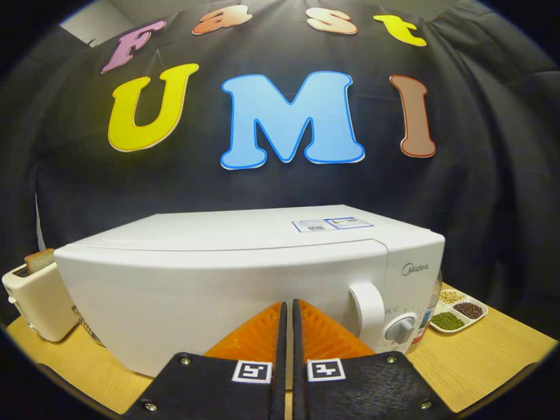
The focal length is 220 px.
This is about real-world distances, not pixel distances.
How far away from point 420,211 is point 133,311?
67.0cm

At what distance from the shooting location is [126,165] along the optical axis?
1.618 ft

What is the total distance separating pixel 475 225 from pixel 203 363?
824 mm

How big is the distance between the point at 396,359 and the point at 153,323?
187mm

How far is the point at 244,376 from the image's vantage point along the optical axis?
0.198ft

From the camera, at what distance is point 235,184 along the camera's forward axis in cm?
51.2

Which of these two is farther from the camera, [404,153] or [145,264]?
[404,153]

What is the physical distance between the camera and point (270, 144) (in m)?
0.498

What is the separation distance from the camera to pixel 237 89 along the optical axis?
0.482 m

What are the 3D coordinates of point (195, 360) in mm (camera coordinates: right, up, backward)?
(-36, -72, -67)

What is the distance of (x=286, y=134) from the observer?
49.6cm

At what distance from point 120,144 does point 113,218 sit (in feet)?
0.799

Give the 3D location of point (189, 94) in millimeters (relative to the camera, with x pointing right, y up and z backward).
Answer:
(-244, 353, -482)

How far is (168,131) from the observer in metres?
0.488

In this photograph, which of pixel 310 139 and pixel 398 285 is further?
pixel 310 139

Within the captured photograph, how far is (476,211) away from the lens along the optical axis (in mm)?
520
